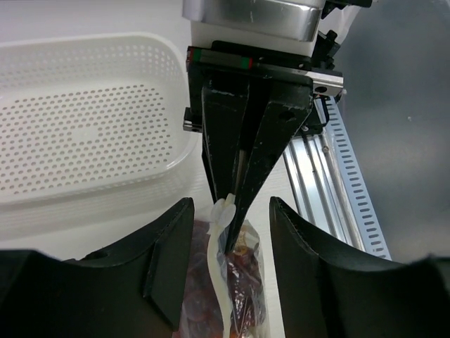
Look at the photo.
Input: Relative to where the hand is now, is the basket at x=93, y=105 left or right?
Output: That's left.
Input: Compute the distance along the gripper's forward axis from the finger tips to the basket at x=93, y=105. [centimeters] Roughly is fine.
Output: 30 cm along the approach axis.
